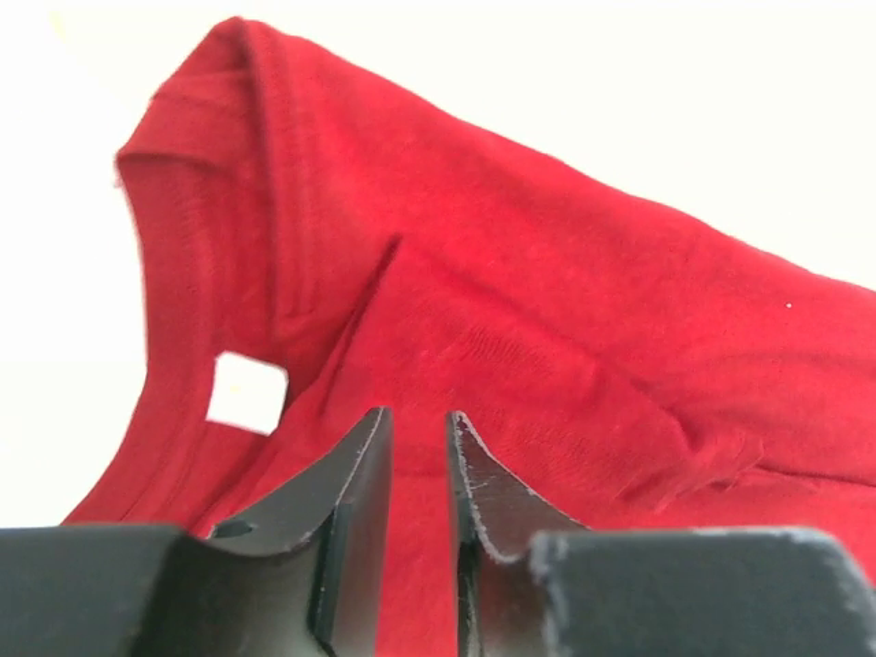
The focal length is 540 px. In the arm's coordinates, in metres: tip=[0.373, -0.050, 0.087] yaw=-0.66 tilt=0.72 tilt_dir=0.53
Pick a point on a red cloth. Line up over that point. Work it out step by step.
Red cloth: pixel (667, 377)
Where the gripper would land: (369, 365)
Gap right in the picture ≈ 0.153 m
Gap up in the picture ≈ -0.018 m
Picture right, in the arm's axes = (cos(yaw), sin(yaw)) = (cos(-0.66), sin(-0.66)) = (0.790, -0.613)
Picture up, in the arm's axes = (-sin(yaw), cos(yaw)) = (0.613, 0.790)
Move = gap right × picture right + gap up × picture up = 0.153 × (0.790, -0.613) + (-0.018) × (0.613, 0.790) = (0.110, -0.108) m
Target = tip + move = (0.373, -0.050) + (0.110, -0.108) = (0.483, -0.158) m
Distance to move = √(0.110² + (-0.108)²) = 0.154 m
Lined up before moving (within 0.02 m)? 0.154 ≥ 0.02, so no
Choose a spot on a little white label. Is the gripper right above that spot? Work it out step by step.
Little white label: pixel (251, 386)
Where the gripper would land: (369, 365)
Gap right in the picture ≈ -0.045 m
Gap up in the picture ≈ -0.006 m
Picture right, in the arm's axes = (cos(yaw), sin(yaw)) = (cos(-0.66), sin(-0.66)) = (0.790, -0.613)
Picture up, in the arm's axes = (-sin(yaw), cos(yaw)) = (0.613, 0.790)
Move = gap right × picture right + gap up × picture up = -0.045 × (0.790, -0.613) + (-0.006) × (0.613, 0.790) = (-0.039, 0.023) m
Target = tip + move = (0.373, -0.050) + (-0.039, 0.023) = (0.334, -0.027) m
Distance to move = √((-0.039)² + 0.023²) = 0.045 m
Lined up (within 0.02 m)? 0.045 ≥ 0.02, so no
